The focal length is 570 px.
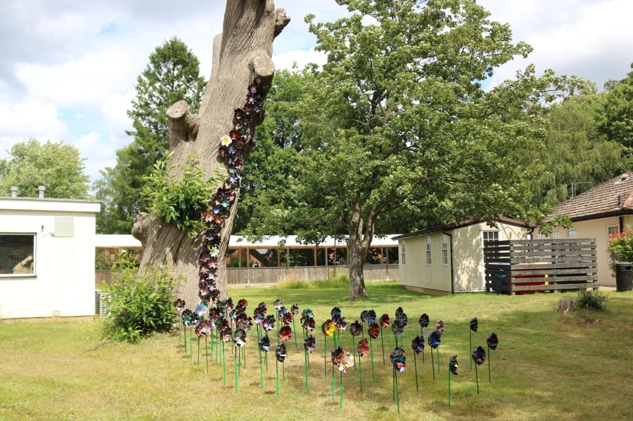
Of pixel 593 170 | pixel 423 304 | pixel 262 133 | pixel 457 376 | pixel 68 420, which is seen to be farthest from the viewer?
pixel 262 133

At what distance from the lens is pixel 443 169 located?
681 inches

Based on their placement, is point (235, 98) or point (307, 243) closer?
point (235, 98)

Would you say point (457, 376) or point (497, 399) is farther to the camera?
point (457, 376)

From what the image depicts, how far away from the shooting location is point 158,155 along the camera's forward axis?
133ft

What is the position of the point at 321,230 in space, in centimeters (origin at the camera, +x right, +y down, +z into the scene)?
(21, 78, 2252)

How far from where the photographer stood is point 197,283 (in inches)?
366

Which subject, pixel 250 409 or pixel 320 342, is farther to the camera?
pixel 320 342

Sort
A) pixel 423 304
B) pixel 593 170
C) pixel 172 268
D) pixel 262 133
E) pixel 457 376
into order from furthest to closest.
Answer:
pixel 262 133, pixel 593 170, pixel 423 304, pixel 172 268, pixel 457 376

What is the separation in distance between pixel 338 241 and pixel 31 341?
87.0ft

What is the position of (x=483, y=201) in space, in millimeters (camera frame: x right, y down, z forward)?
(5087, -280, 17484)

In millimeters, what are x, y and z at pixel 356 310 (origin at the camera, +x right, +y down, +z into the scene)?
(1042, 2643, 15102)

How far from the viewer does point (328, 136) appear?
790 inches

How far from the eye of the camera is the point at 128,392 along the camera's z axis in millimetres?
5918

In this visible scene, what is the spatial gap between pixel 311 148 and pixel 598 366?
1664 centimetres

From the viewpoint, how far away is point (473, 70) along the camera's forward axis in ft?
65.5

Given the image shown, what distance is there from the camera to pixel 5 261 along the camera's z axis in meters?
12.5

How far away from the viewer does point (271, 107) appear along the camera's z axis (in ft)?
135

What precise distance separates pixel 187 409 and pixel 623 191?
20089 millimetres

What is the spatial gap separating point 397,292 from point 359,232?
16.3 feet

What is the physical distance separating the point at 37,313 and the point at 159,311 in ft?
17.6

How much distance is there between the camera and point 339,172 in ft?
58.2

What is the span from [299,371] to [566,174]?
29375 mm
